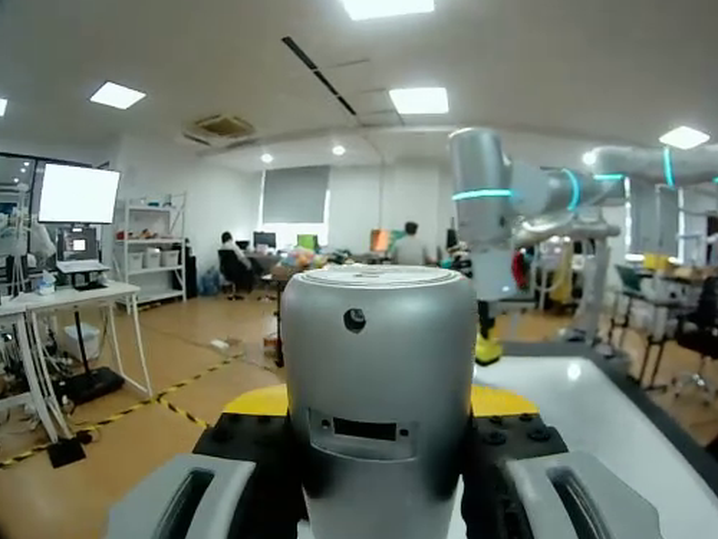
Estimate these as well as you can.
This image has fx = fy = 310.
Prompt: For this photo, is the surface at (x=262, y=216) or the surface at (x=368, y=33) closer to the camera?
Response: the surface at (x=368, y=33)

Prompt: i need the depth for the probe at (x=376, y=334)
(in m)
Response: 0.06 m

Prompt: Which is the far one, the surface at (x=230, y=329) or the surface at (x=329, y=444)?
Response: the surface at (x=230, y=329)

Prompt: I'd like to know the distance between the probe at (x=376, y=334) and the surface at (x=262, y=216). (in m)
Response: 5.87 m

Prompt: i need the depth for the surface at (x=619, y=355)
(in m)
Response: 1.57 m

